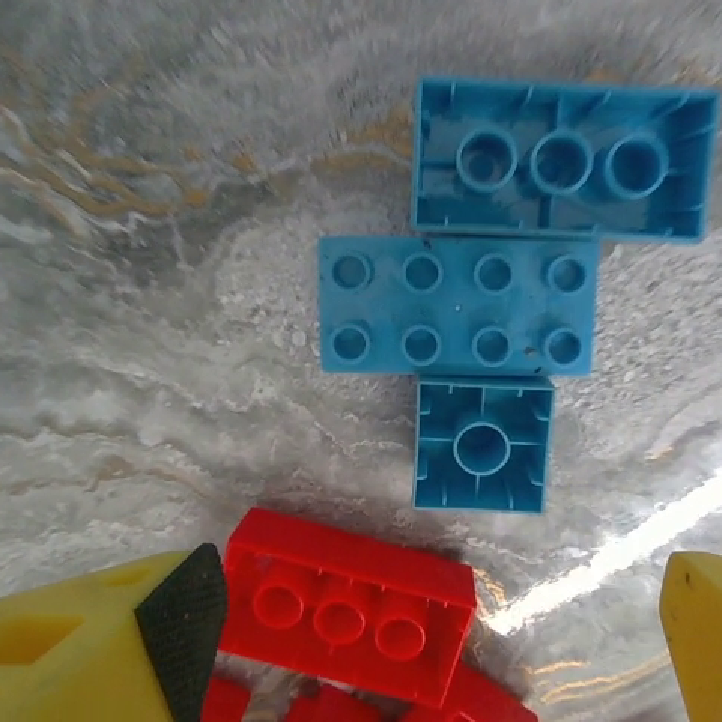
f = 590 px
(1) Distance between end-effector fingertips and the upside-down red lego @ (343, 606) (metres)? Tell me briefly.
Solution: Right now, the upside-down red lego @ (343, 606) is 0.069 metres from the gripper tips.
